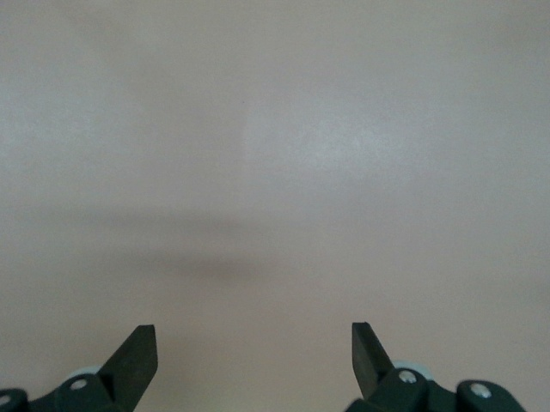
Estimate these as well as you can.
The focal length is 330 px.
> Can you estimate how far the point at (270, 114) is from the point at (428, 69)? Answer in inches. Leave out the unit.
11.4
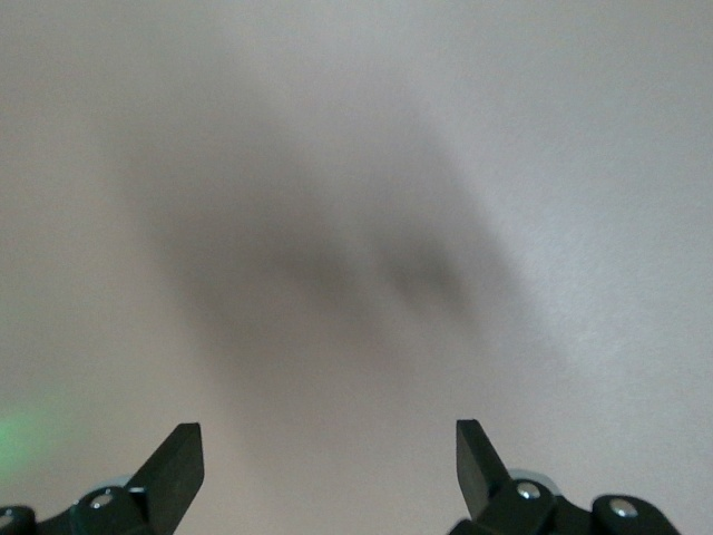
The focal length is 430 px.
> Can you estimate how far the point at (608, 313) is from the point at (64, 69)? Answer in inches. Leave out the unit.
19.5
